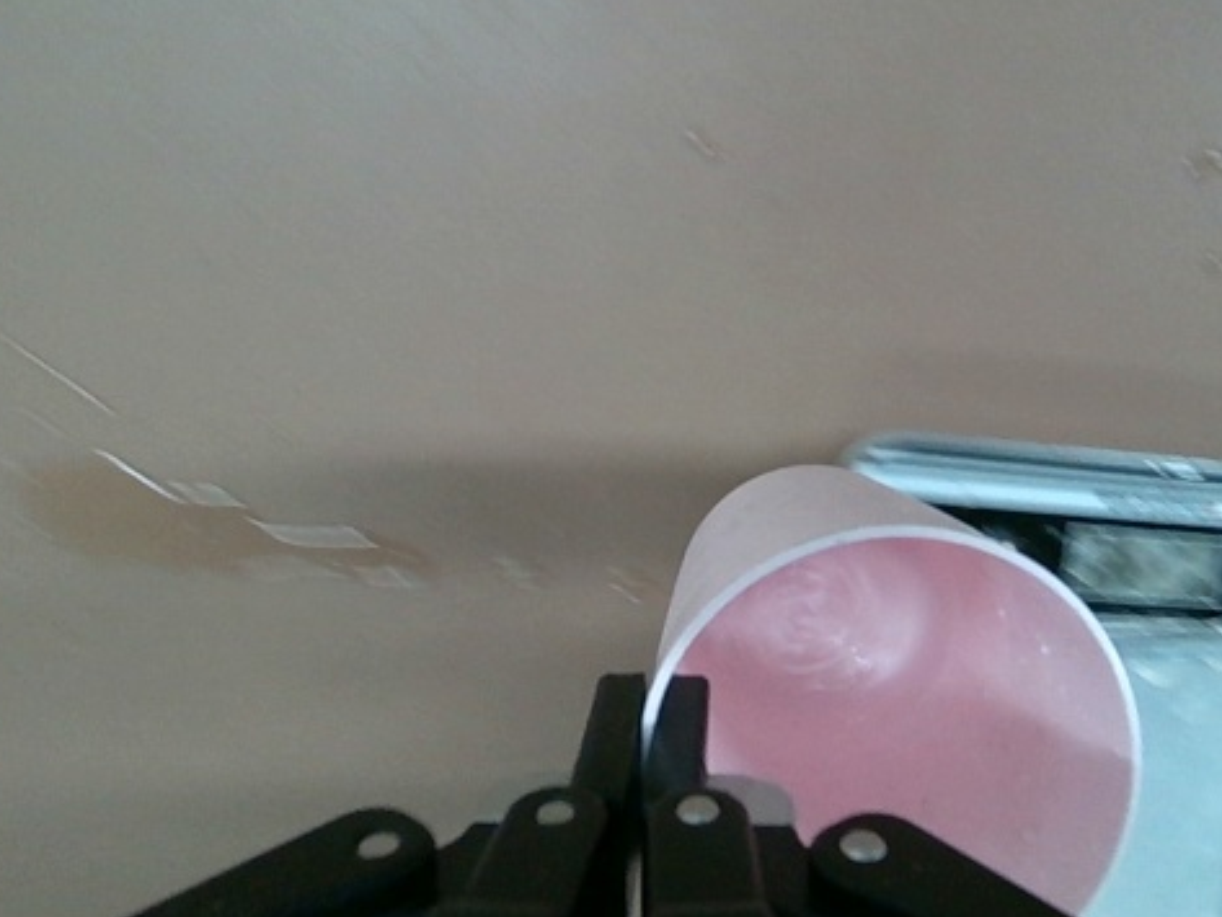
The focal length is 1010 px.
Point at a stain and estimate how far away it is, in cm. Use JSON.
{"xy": [99, 504], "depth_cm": 28.6}
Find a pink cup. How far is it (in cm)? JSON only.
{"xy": [902, 670], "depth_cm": 22.3}
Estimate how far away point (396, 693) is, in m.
0.307
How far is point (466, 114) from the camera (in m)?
0.284
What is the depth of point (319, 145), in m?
0.280
